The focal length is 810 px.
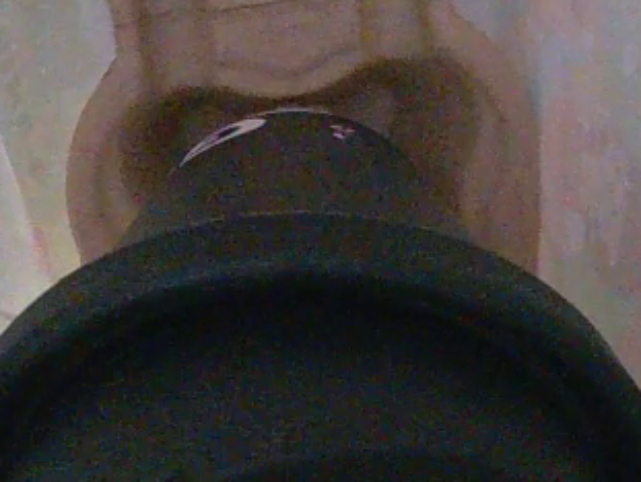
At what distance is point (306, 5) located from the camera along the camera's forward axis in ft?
0.57

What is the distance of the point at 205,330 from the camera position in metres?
0.08

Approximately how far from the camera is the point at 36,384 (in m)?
0.08

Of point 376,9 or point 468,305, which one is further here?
point 376,9

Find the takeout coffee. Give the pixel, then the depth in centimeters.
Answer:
(297, 433), 6.6 centimeters

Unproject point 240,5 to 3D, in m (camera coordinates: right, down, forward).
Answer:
(-0.017, -0.049, 0.173)

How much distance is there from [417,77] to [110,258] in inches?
4.51

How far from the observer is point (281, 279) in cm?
7.7

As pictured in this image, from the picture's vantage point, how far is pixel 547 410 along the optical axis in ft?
0.26

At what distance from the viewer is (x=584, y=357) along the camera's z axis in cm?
8.1

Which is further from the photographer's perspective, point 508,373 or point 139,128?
point 139,128

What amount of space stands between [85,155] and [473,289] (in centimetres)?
12.2

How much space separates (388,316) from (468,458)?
1.7 cm

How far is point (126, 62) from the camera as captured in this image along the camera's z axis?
0.17 metres

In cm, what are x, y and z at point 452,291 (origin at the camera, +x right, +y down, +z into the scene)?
(1.3, 0.5, 7.8)

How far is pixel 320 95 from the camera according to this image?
7.05 inches

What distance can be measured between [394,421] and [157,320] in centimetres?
2.6
